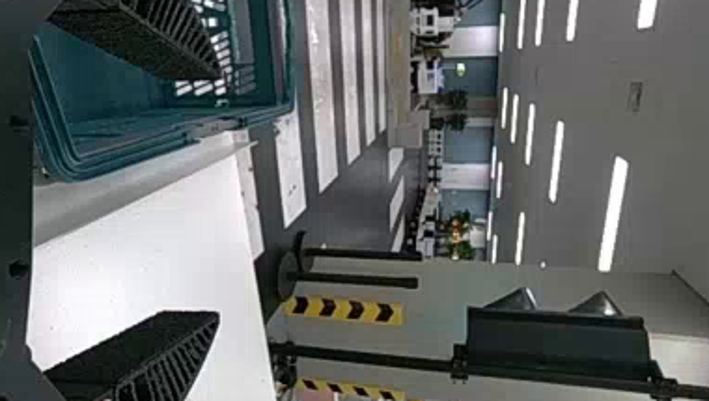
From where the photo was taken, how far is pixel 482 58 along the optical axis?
1293.6cm

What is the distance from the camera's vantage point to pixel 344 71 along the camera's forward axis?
154.33 inches

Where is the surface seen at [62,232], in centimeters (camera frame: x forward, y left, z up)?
(34.3, 24.1, -2.6)

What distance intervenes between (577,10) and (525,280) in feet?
14.08

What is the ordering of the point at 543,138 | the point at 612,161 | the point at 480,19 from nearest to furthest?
the point at 612,161 < the point at 543,138 < the point at 480,19

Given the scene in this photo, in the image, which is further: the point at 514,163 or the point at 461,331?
the point at 514,163

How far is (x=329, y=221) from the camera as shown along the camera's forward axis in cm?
368.8

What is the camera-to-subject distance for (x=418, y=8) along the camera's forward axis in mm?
8235

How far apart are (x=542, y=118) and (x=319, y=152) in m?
5.34

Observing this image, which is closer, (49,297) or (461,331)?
(49,297)

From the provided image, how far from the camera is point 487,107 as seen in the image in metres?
13.24

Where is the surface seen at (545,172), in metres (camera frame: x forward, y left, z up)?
(6.740, -3.263, 0.479)

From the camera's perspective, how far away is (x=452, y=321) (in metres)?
2.48

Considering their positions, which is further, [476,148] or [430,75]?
[476,148]

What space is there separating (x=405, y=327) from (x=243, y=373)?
2.02 metres

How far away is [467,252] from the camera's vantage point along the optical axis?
34.603 ft

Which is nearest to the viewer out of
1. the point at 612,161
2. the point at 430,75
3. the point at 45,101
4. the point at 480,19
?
the point at 45,101

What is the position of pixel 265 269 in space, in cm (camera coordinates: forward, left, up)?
(246.1, 52.8, -41.4)

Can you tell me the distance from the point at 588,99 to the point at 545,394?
3.69 metres

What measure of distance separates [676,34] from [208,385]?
3760 mm

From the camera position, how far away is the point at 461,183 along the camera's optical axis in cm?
1395.2

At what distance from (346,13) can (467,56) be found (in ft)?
33.65

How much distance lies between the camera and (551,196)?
630.8cm
